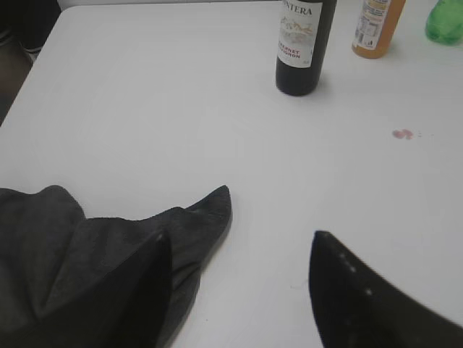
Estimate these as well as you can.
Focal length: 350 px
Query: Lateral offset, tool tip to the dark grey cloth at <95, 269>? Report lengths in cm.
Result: left by 11.7 centimetres
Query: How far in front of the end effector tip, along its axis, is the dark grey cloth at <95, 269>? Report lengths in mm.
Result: approximately 143 millimetres
